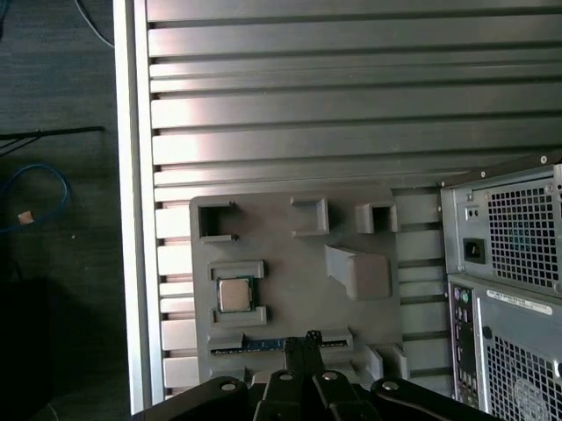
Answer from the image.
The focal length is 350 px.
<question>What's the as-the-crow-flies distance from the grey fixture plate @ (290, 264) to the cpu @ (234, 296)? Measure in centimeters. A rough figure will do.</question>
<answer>7</answer>
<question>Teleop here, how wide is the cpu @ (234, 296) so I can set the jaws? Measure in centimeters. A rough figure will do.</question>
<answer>3</answer>
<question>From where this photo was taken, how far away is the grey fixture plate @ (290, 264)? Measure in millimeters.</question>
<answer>370</answer>
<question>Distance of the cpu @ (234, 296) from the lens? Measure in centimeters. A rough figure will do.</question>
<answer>35</answer>
